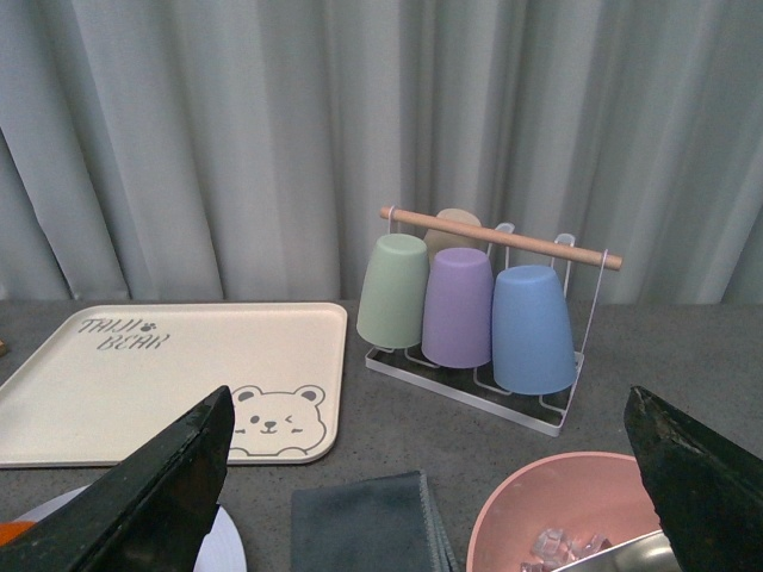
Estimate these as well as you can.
Query: Suppose the image is cut in two down the middle and only the left piece is saved. Is the part of the plate @ x=221, y=554 in the saved piece?
Result: yes
Query: Would a small pan to the right move the pink bowl @ x=581, y=493 closer to the edge of the picture?
Result: no
Query: If someone blew on the plate @ x=221, y=554 from the side facing away from the middle of the photo, which way would it drift in the image, right or left?
Result: right
